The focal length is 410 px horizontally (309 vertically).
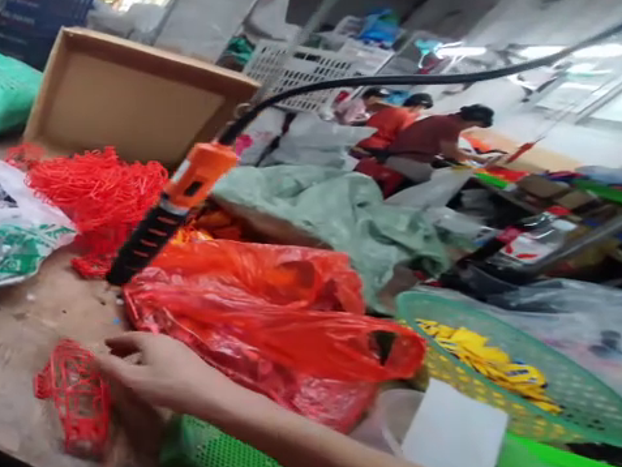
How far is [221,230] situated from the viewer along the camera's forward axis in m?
0.837

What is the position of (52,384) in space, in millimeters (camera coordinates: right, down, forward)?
(-209, 194, 341)

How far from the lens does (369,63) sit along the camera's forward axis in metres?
5.718

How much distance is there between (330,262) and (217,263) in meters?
0.127

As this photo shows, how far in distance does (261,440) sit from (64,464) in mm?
160

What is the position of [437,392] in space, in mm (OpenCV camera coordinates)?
(117, 227, 599)

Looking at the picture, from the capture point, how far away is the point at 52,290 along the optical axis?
0.465 m

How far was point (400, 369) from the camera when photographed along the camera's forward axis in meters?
0.502

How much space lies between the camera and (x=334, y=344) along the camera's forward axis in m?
0.575

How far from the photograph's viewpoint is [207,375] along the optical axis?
1.104 ft

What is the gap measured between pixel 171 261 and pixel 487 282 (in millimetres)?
850

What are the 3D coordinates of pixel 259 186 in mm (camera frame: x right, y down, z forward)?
(-69, -105, 780)

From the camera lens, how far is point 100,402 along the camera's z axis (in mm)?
345

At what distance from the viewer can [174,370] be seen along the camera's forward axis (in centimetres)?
33.4

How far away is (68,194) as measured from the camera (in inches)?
20.50
